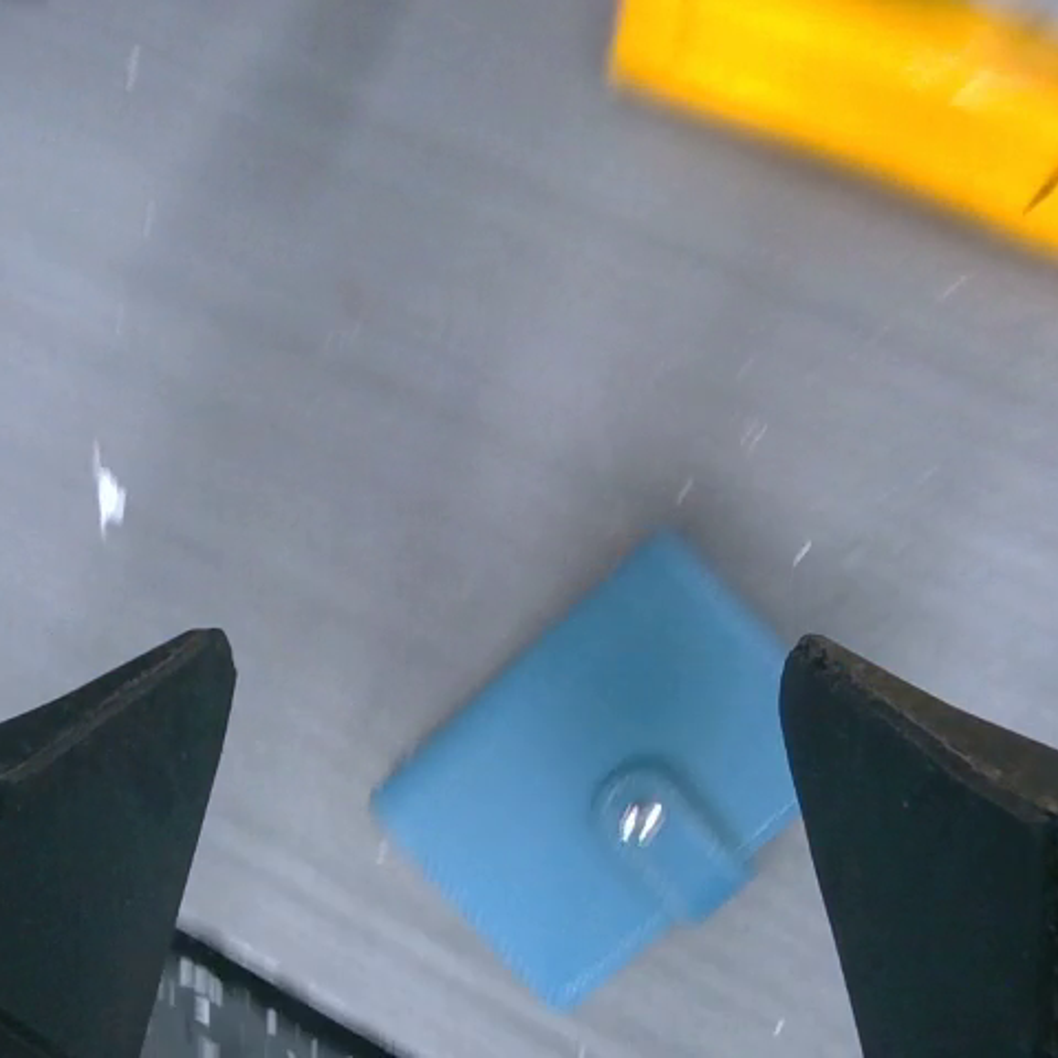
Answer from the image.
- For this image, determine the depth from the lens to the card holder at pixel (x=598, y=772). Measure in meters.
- Looks like 0.235 m.
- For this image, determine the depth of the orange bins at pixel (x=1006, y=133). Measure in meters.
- Looks like 0.203 m.
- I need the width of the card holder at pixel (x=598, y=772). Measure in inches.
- Close to 4.1 in.
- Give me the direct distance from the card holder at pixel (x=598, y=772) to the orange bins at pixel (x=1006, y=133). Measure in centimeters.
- Around 17.1 cm, point to point.
